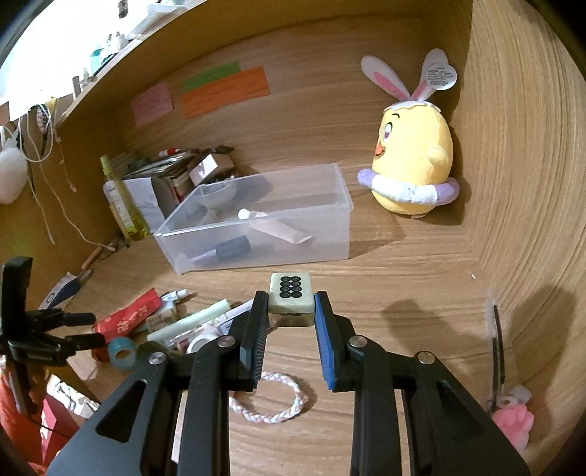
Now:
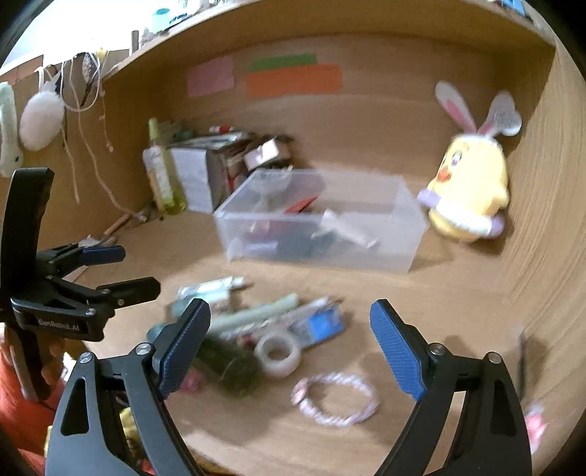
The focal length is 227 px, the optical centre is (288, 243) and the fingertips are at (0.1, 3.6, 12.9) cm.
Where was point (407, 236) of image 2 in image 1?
[339, 223]
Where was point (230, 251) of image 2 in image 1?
[178, 265]
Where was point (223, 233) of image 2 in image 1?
[166, 250]
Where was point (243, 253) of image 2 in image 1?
[189, 265]
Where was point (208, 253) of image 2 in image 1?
[163, 270]
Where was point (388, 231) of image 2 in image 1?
[320, 222]
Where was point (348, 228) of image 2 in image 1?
[281, 226]
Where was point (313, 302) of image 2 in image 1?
[245, 303]
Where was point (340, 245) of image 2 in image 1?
[276, 243]
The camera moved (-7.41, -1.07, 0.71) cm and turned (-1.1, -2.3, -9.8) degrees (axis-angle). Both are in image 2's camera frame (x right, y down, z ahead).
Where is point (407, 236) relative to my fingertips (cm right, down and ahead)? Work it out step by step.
Match in image 1: (339, 223)
Lens distortion: too large to triangulate
Depth ≈ 23.4 cm
Right of the camera ≈ 13.7 cm
Down from the camera ≈ -0.8 cm
From the fingertips = (right, down, depth) - fingertips = (13.7, -0.8, 23.4) - (0.1, 3.6, 12.9) = (13.6, -4.4, 10.5) cm
Would closing now pinch that exact spot? no
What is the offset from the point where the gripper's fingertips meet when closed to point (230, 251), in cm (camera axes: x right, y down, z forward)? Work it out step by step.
Match in image 1: (178, 265)
Lens distortion: too large to triangulate
Depth ≈ 30.8 cm
Right of the camera = (x - centre x) * depth / focal length = (230 - 288) * 30.8 / 227 = -7.9 cm
Down from the camera = (y - centre y) * depth / focal length = (251 - 243) * 30.8 / 227 = 1.1 cm
From the fingertips = (right, down, depth) - fingertips = (-7.9, 1.1, 30.8) - (0.1, 3.6, 12.9) = (-8.0, -2.5, 17.9) cm
Would closing now pinch that exact spot? no
